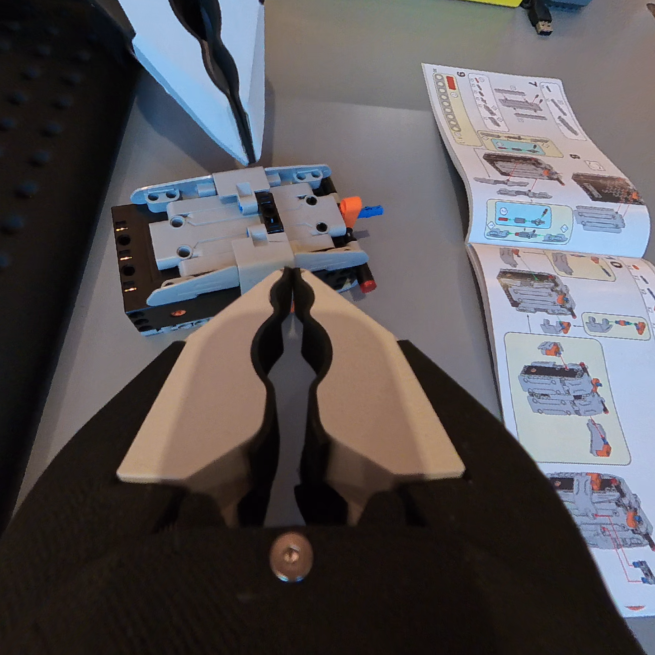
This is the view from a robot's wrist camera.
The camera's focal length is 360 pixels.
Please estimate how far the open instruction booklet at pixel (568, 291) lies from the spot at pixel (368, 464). Just about 21.2 cm.
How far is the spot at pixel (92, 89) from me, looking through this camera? The camera is 19.8 cm from the spot at pixel (92, 89).
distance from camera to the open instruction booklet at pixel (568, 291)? 22.7 cm.
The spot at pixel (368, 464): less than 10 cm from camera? yes
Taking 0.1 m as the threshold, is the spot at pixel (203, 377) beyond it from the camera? no
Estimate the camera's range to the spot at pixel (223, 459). I'd estimate 6.7 cm.
